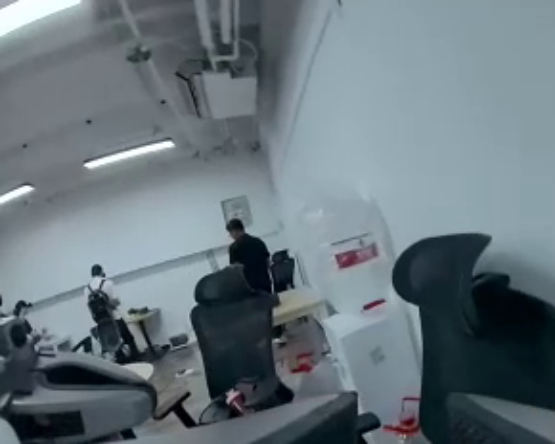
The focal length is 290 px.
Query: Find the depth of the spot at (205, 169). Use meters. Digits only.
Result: 5.62
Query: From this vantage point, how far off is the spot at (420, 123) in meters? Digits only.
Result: 0.72
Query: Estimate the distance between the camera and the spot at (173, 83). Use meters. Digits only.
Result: 3.36
